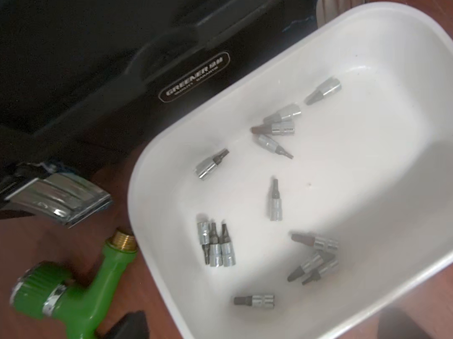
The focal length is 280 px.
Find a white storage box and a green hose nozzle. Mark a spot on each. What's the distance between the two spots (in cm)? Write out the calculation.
White storage box: at (404, 177), depth ≈ 23.9 cm
Green hose nozzle: at (46, 293), depth ≈ 23.2 cm
Gap across the image ≈ 31.1 cm
Depth gap = 23.9 − 23.2 = 0.7 cm
Straight-line distance = √(gap across the image² + depth gap²) = √(31.1² + 0.7²) = 31.1 cm
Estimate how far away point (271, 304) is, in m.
0.238
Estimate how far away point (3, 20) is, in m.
0.108
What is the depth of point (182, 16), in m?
0.155
